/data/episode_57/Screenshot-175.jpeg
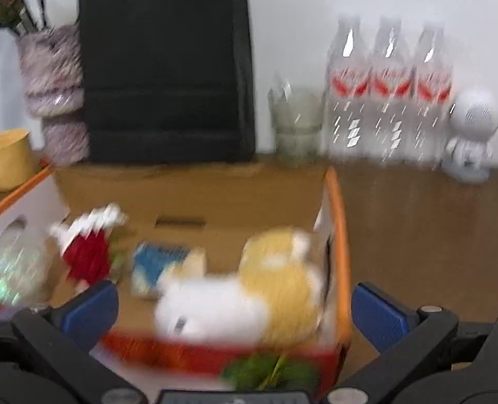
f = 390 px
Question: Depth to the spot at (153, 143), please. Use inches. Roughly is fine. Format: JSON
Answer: {"answer_in": 22}

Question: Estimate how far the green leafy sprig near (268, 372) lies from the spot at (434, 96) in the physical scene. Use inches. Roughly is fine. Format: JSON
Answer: {"answer_in": 18}

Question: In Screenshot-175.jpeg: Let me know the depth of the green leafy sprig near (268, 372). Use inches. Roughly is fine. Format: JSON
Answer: {"answer_in": 8}

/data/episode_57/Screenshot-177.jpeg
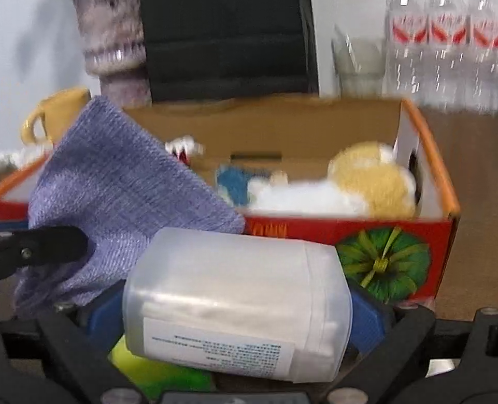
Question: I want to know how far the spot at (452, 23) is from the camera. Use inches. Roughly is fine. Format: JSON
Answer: {"answer_in": 18}

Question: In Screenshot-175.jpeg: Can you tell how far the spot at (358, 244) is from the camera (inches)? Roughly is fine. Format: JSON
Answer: {"answer_in": 15}

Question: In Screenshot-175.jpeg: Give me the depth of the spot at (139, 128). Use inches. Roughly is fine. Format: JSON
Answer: {"answer_in": 22}

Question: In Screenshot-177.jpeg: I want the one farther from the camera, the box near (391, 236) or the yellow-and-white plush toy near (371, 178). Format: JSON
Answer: {"answer": "yellow-and-white plush toy"}

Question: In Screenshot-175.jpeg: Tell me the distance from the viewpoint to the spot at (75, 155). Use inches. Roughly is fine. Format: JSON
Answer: {"answer_in": 25}

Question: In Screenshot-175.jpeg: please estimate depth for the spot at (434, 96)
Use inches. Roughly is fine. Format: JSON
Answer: {"answer_in": 20}

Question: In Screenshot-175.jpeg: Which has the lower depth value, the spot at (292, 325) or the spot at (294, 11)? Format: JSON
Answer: {"answer": "spot at (292, 325)"}

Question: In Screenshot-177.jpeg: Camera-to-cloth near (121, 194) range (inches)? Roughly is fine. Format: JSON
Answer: {"answer_in": 7}

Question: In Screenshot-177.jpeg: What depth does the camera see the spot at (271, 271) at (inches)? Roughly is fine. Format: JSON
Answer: {"answer_in": 5}

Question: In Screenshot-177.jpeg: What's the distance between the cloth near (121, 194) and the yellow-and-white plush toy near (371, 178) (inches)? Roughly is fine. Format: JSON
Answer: {"answer_in": 6}

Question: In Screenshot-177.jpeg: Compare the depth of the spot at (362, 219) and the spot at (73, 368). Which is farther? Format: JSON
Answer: {"answer": "spot at (362, 219)"}

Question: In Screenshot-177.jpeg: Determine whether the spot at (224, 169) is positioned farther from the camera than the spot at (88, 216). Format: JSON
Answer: {"answer": true}

